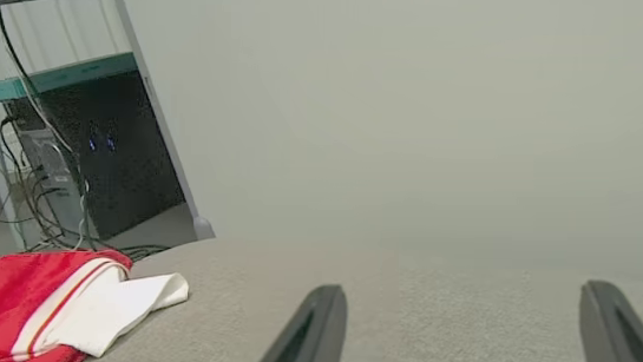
Question: What's the z-distance of the spot at pixel x=542, y=65 from the camera? No need to be exact.
Answer: 630 millimeters

Question: Estimate the distance between the camera and the spot at pixel x=637, y=35. No need to be exact.
Answer: 551 millimeters

Question: The spot at pixel x=109, y=191 is it farther from camera than the spot at pixel x=8, y=122?
Answer: yes

